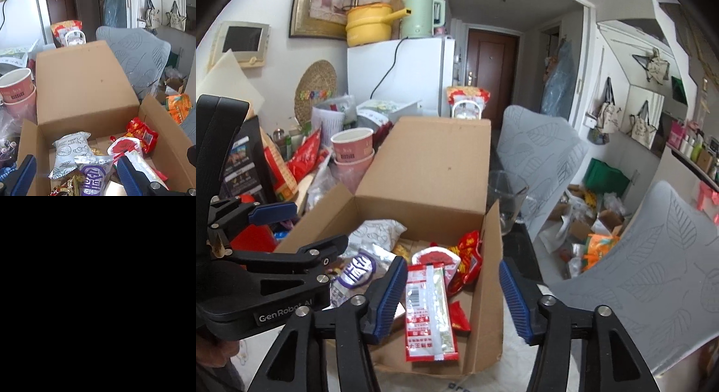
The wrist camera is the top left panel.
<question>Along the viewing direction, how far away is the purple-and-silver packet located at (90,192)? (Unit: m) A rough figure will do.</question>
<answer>Roughly 0.16 meters from the viewpoint.</answer>
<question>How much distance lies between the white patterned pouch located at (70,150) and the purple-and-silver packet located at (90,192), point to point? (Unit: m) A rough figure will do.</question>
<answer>About 0.09 meters, straight-line.</answer>
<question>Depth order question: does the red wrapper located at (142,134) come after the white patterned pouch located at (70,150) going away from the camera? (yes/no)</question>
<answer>yes</answer>
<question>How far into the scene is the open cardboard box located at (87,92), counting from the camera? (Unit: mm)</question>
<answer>Maybe 322 millimeters.</answer>
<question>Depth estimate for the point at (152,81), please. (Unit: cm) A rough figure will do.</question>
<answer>Looks like 50 centimeters.</answer>
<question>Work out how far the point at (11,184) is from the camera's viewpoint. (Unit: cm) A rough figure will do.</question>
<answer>I'd estimate 6 centimeters.</answer>
